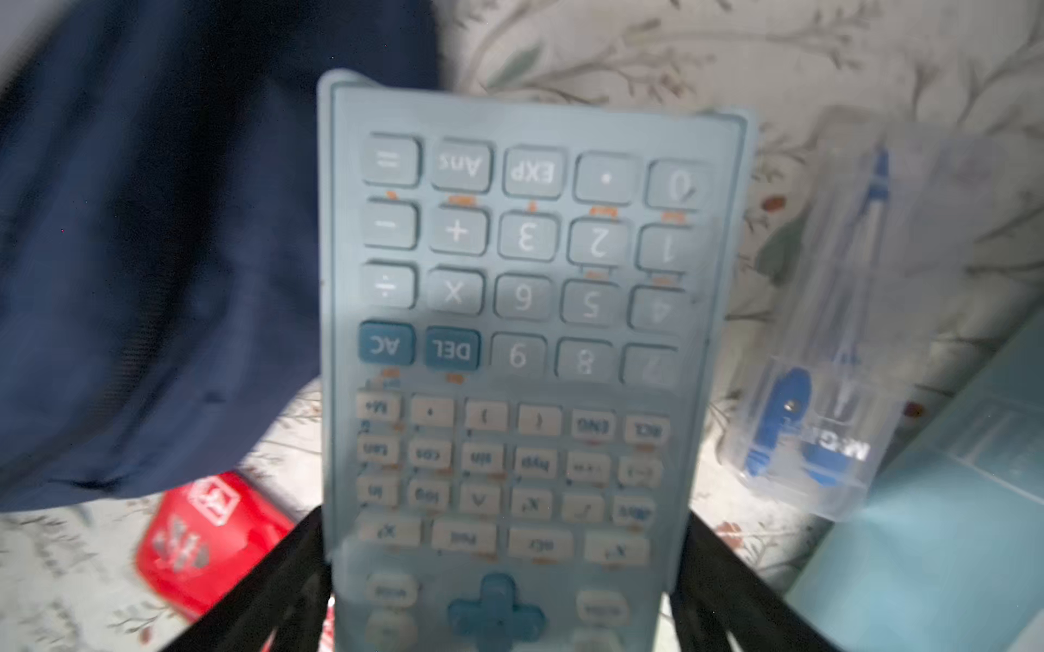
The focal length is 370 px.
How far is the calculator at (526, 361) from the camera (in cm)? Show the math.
Physical size ≈ 7.6 cm
Edges: (322, 361), (713, 361)
Size in pixels = 713 − 322 = 391 px
Depth = focal length × physical size / size in pixels = 370 × 7.6 / 391 = 7.2 cm
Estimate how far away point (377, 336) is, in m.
0.071
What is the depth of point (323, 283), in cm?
7.1
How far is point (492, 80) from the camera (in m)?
0.153
